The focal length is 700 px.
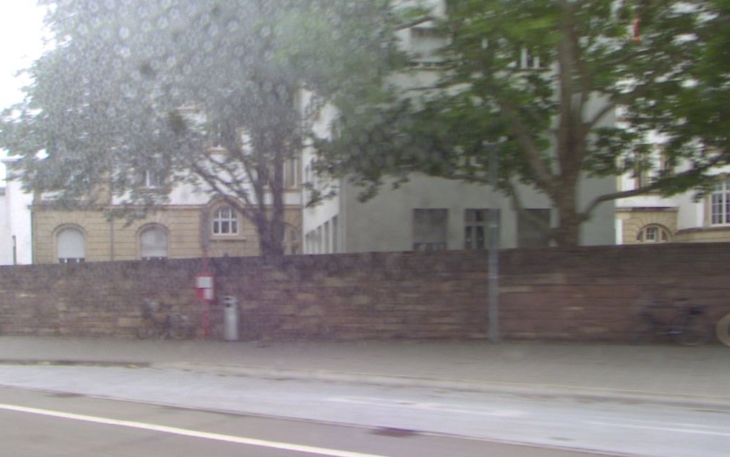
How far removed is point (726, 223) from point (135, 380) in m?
40.3

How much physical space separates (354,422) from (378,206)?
18.2 metres

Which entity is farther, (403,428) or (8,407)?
(8,407)

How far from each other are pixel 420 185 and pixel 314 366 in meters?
15.0

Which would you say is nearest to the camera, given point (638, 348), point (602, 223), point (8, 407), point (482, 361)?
point (8, 407)

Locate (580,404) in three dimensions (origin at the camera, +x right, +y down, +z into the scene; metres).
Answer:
(3.04, 2.45, 10.48)

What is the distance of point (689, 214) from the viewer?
45.8m

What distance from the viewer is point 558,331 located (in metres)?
17.4

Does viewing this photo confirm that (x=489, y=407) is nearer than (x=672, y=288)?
Yes

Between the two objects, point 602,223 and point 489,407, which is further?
point 602,223

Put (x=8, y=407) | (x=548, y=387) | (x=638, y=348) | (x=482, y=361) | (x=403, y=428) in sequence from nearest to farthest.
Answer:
(x=403, y=428), (x=8, y=407), (x=548, y=387), (x=482, y=361), (x=638, y=348)

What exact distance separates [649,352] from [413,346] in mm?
4818

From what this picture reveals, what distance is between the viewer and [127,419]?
348 inches

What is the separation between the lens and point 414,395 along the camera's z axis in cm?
1120

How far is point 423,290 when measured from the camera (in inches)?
712

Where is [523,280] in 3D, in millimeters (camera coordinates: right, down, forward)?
(3704, 1218, 17592)

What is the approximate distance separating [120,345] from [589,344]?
1158 centimetres

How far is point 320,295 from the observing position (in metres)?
18.7

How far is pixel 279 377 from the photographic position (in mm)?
13038

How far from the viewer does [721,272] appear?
55.3 feet

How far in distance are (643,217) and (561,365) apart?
117 feet

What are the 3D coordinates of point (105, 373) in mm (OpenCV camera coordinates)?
(-5309, 2822, 13658)

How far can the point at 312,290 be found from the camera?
1875 cm
